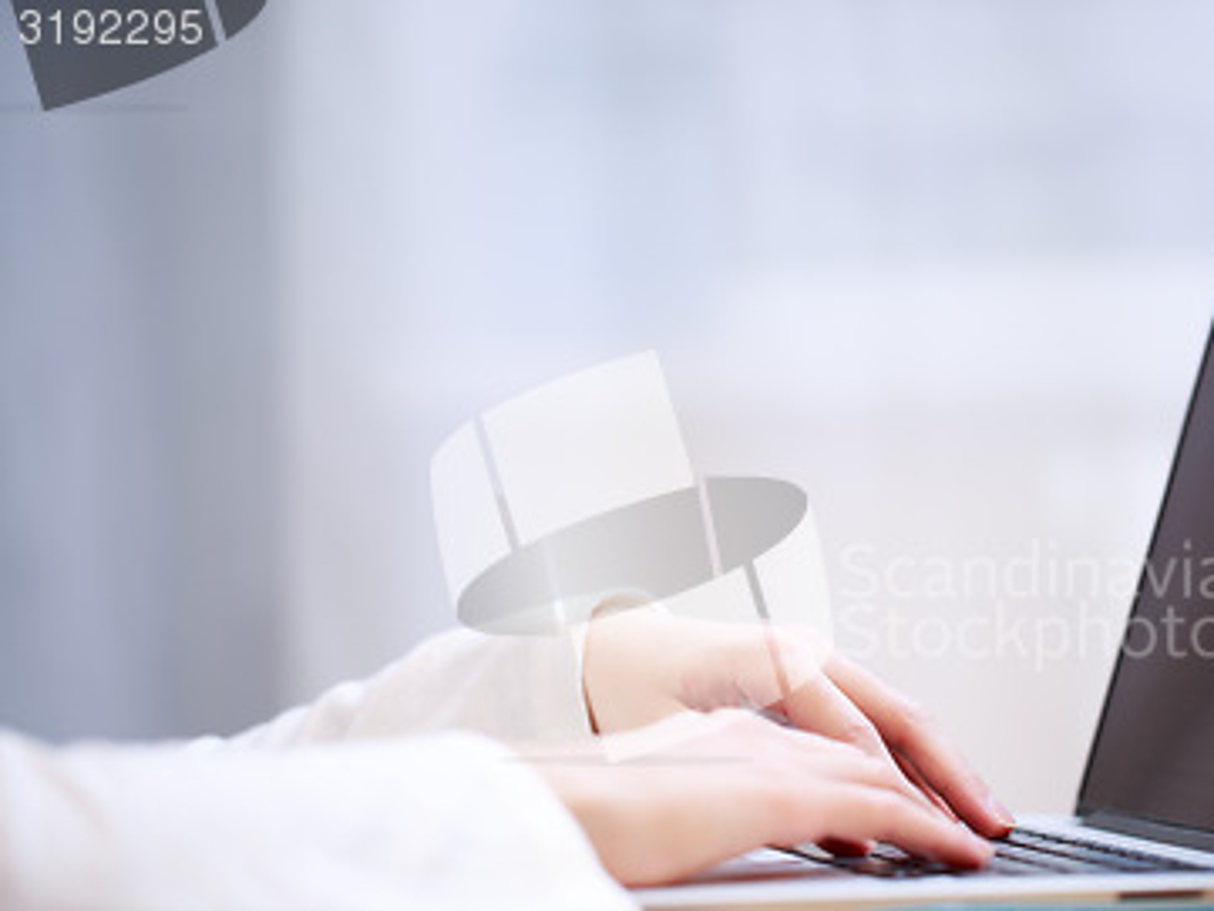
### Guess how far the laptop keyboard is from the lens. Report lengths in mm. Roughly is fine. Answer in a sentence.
The distance from the camera to the laptop keyboard comes out to 864 millimeters.

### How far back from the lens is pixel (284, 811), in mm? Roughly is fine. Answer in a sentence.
The camera sees pixel (284, 811) at a depth of 693 millimeters.

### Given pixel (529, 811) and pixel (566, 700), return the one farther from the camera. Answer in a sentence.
Comparing pixel (566, 700) and pixel (529, 811), the more distant object is pixel (566, 700).

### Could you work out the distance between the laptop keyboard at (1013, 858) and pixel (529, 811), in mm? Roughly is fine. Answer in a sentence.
The laptop keyboard at (1013, 858) and pixel (529, 811) sit about 209 millimeters from each other.

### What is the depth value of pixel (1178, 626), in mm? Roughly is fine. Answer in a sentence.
The depth of pixel (1178, 626) is 997 millimeters.

